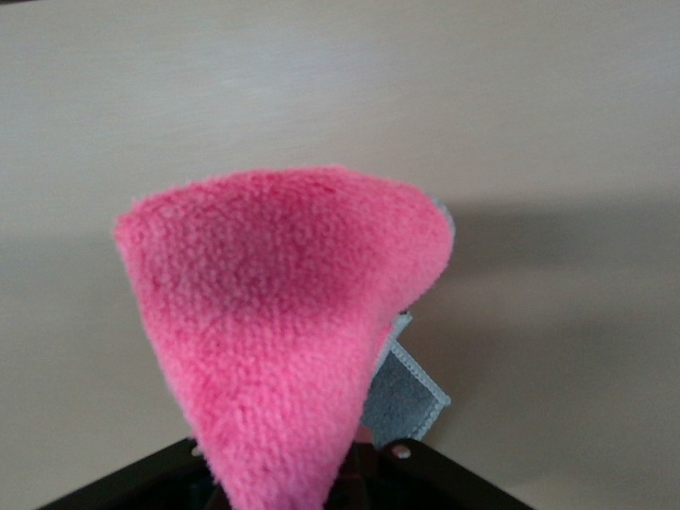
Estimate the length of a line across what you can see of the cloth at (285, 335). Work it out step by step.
True span ≈ 6.8 cm
Endpoints: (165, 376), (429, 287)
Span in the image = √((429 − 165)² + (376 − 287)²) = 279 px
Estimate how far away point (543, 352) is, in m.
0.189
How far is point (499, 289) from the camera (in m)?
0.185
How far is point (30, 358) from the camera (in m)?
0.220
